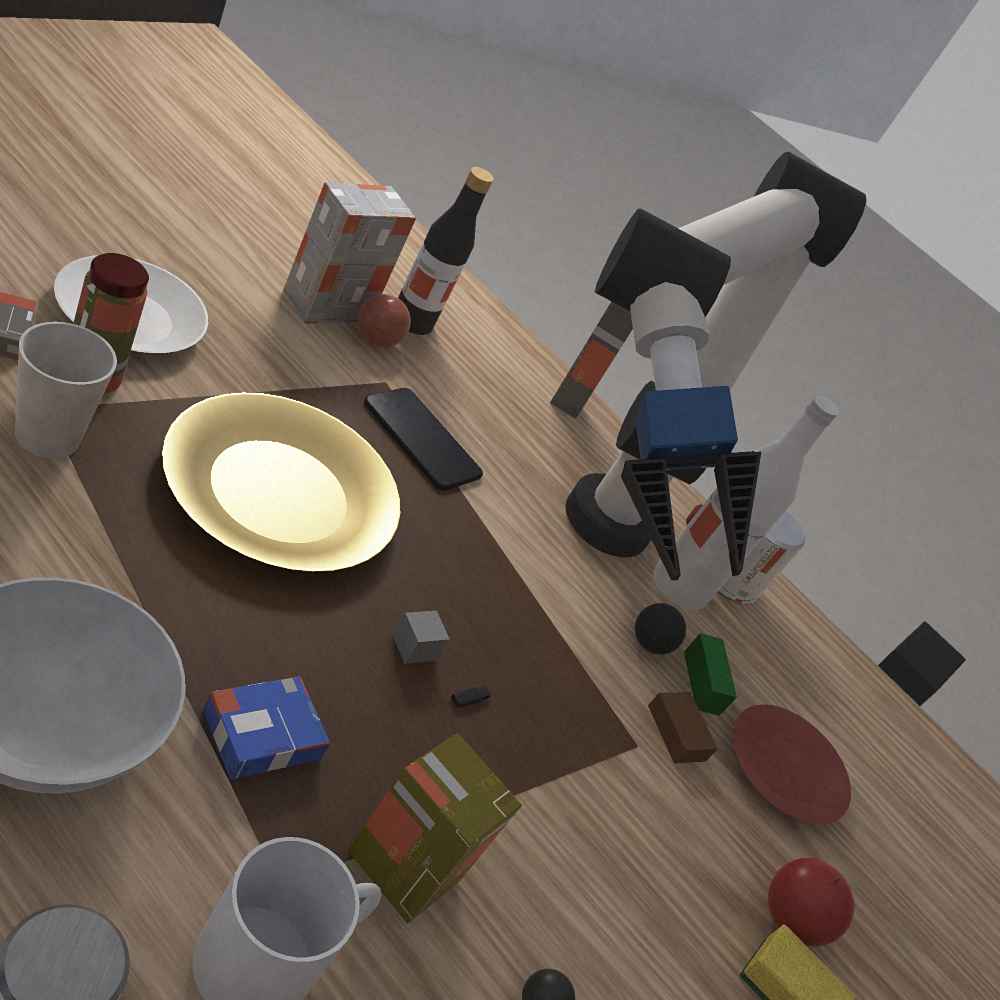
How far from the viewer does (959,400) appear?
4217mm

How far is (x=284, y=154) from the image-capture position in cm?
172.9

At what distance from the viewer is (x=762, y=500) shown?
127.5 cm

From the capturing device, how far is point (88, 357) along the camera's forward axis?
1127 millimetres

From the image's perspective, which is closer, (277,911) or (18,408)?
(277,911)

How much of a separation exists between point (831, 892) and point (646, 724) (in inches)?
9.77

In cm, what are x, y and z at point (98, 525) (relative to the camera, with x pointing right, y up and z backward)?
(-37.7, -2.4, -110.0)

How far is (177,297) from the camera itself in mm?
1365

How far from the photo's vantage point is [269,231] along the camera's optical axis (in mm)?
1570

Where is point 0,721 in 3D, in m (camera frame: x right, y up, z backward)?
(-0.391, -0.174, -0.919)

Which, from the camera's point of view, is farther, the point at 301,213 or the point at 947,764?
the point at 301,213

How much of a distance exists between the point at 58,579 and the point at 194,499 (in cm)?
21.8

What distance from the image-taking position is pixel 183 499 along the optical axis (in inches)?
44.76

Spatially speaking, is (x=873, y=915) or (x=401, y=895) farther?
(x=873, y=915)

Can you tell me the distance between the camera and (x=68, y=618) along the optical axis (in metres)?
0.97

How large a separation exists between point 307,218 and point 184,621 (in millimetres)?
759

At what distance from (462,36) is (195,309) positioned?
11.926 ft
